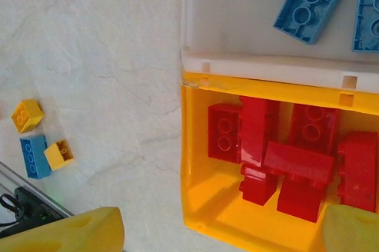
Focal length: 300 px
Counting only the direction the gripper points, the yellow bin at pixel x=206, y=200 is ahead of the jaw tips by 0.118 m.
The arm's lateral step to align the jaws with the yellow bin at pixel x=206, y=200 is 0.011 m left.
